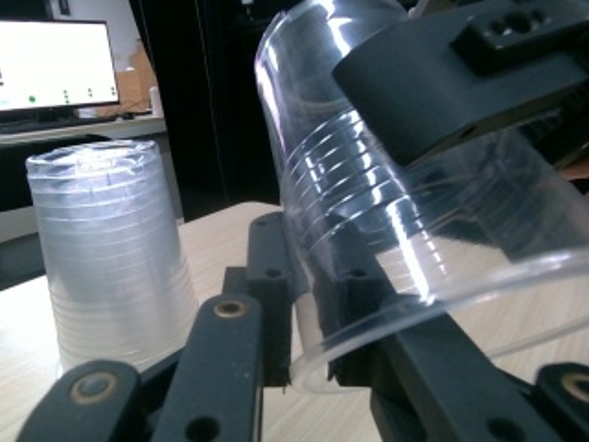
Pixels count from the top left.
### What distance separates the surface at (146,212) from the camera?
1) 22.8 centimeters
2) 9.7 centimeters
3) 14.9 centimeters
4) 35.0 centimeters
3)

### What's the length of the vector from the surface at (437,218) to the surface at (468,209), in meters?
0.005 meters

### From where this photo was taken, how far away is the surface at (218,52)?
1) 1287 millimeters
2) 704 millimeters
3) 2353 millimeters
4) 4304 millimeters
1)

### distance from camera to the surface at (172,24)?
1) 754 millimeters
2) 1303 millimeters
2)

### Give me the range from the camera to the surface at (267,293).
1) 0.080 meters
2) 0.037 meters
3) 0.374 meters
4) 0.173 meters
1)

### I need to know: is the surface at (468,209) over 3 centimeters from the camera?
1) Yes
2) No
1)

